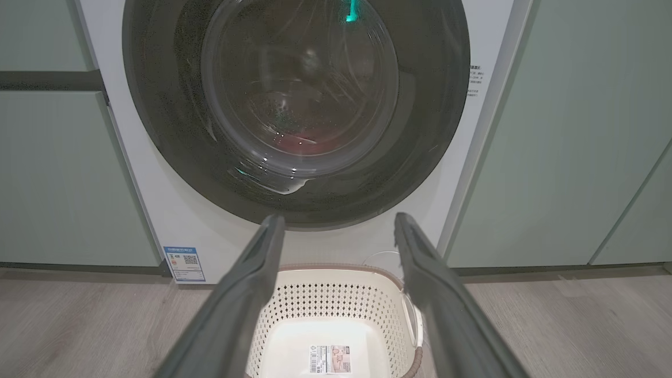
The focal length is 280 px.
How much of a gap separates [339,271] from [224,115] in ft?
1.209

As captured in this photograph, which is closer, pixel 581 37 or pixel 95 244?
pixel 581 37

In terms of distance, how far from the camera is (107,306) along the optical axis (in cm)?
66.9

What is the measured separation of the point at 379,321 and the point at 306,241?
9.24 inches

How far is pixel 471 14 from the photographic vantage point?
38.2cm

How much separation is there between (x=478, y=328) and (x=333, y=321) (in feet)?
2.053

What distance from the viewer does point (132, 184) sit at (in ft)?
1.738

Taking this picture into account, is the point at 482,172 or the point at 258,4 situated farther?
the point at 482,172

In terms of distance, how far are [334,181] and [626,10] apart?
535 millimetres

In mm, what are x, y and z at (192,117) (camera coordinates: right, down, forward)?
(-225, -112, 447)

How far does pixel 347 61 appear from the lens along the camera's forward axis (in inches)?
17.11

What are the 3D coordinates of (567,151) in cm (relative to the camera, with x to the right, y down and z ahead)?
(44.7, -7.3, 51.8)

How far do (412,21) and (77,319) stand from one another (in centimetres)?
91.0

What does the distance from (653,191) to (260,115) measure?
0.873m

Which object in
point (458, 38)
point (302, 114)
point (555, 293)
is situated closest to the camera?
point (458, 38)

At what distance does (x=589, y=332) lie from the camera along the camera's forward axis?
632 millimetres

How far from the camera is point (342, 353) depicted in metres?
0.570

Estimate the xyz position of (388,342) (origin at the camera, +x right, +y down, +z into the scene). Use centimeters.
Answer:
(10.6, 31.1, 56.7)

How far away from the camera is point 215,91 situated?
17.79 inches

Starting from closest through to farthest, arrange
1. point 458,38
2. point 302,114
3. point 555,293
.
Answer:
point 458,38 < point 302,114 < point 555,293

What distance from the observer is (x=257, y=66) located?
44.1 centimetres

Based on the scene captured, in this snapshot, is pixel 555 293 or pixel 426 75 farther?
pixel 555 293

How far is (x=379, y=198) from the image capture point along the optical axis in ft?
1.660
